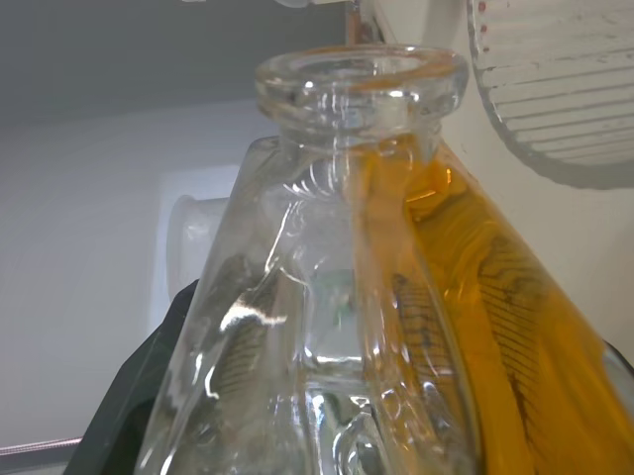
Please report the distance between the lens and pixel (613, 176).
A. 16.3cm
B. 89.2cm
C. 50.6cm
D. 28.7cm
A.
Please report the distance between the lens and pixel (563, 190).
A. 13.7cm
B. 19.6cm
B.
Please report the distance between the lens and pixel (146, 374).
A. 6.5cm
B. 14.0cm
A.
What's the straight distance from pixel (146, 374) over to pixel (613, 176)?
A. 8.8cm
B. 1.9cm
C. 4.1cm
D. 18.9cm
D.
